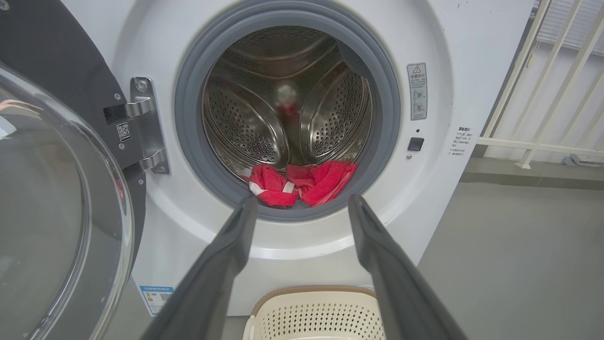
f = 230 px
So how far away from us is the spot at pixel [67, 236] in this picture, in cm? Number only.
Answer:
22.0
So how far away from us is the spot at pixel [176, 35] in this picture, in cm? Number only.
Answer:
27.4
So how far away from us is the spot at pixel [289, 186] in this picture, in cm? Number only.
Answer:
47.2
